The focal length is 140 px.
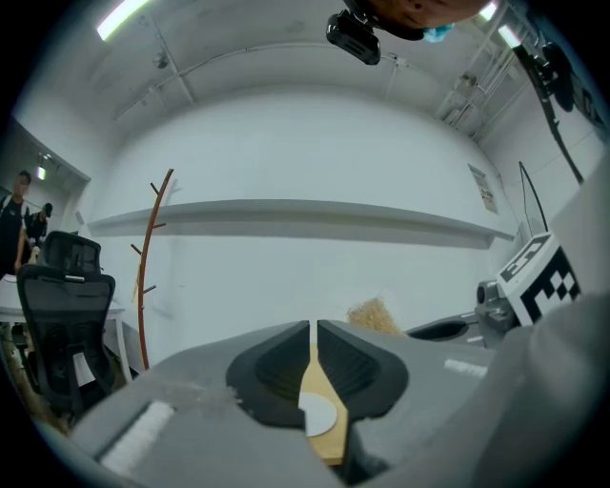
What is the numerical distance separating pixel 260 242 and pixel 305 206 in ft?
1.05

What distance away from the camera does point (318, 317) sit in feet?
2.32

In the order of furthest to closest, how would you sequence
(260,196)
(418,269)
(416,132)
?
(416,132) > (418,269) > (260,196)

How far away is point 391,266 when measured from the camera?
77.8cm

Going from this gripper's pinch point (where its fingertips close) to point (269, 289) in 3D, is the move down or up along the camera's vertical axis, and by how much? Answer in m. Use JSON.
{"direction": "down", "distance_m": 0.177}

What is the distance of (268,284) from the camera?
73.9cm

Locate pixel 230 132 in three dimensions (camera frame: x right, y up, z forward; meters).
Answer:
(-0.561, 0.831, 0.810)

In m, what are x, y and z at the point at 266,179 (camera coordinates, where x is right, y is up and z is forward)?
(-0.219, 0.355, 0.712)

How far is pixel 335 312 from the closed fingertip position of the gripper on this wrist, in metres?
0.69

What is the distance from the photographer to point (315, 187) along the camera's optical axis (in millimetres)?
706

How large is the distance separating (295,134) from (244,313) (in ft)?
3.68

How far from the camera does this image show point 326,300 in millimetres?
729

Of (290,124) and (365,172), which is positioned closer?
(365,172)

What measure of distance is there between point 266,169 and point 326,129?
521 millimetres

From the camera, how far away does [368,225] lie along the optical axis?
0.83 metres

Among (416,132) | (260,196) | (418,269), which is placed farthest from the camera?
(416,132)

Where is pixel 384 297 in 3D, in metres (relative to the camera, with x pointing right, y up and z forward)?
(0.438, -0.295, 0.736)

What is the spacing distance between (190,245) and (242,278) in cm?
43.7

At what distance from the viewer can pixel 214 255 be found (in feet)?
2.51

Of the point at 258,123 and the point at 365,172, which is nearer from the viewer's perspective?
the point at 365,172

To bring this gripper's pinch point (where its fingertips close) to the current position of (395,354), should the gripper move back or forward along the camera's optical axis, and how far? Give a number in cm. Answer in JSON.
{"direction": "back", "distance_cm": 5.8}

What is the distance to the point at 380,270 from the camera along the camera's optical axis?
0.77 m

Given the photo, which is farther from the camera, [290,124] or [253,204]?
[290,124]

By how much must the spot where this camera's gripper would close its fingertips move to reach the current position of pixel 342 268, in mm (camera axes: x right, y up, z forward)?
(185, -69, 659)

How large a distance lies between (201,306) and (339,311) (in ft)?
2.60

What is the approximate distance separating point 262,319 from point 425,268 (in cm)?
104.1

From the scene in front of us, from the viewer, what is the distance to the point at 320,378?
38.3 cm
